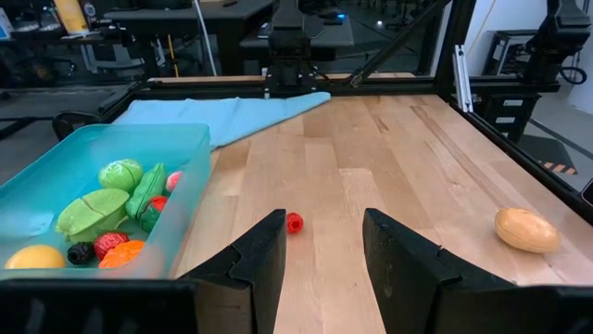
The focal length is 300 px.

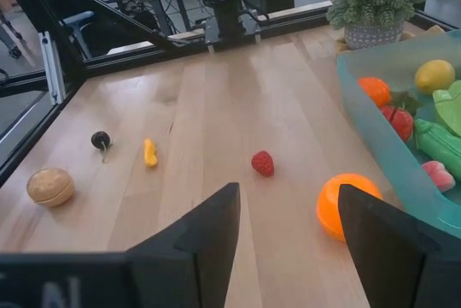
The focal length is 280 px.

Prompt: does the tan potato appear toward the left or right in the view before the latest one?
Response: right

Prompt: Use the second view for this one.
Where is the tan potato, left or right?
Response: left

